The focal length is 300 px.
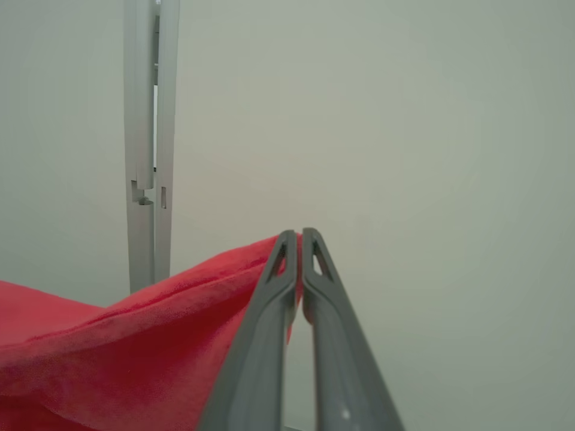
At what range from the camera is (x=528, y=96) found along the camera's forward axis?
360mm

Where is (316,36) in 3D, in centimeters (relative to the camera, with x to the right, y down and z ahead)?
(3.7, -23.0, 37.5)

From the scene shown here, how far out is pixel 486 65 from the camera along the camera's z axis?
35.8 cm

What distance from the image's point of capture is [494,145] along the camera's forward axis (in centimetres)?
37.7

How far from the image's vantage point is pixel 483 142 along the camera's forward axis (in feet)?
1.24

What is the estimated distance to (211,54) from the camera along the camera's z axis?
0.40 metres

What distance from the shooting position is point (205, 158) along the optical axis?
0.43m

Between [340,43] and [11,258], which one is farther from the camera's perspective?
[11,258]

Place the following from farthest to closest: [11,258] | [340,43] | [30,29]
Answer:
[11,258], [30,29], [340,43]

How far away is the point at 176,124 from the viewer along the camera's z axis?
42.2 centimetres

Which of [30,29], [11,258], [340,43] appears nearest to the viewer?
[340,43]

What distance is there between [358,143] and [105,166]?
1.245 feet

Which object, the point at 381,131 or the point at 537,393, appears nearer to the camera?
the point at 381,131

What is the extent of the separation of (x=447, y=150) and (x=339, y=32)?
20.7 centimetres

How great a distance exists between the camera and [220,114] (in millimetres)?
412

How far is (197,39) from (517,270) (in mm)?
547

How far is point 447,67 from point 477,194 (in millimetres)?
169

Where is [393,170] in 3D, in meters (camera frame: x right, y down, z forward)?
(0.144, -0.061, 0.400)

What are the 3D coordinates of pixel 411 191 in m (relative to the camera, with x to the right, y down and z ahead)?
(0.170, -0.033, 0.403)

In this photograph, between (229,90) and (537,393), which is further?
(537,393)

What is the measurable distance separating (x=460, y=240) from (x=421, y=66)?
0.24 m

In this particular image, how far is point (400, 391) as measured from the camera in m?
0.48

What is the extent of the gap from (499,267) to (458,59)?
28.7cm
